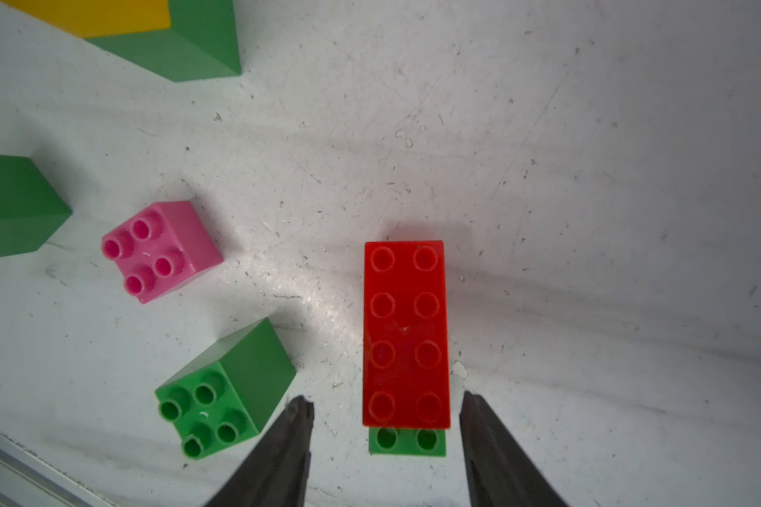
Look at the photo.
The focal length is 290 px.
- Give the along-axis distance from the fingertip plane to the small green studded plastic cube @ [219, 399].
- 11mm.
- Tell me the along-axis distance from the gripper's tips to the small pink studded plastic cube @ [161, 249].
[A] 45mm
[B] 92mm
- [A]
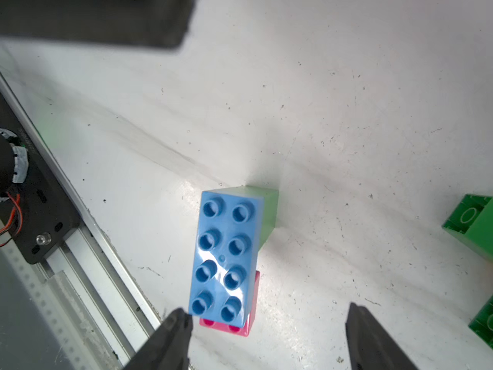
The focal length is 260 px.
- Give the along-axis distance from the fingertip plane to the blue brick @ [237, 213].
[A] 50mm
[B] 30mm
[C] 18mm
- [A]
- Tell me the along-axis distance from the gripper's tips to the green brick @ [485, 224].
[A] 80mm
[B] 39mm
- [A]
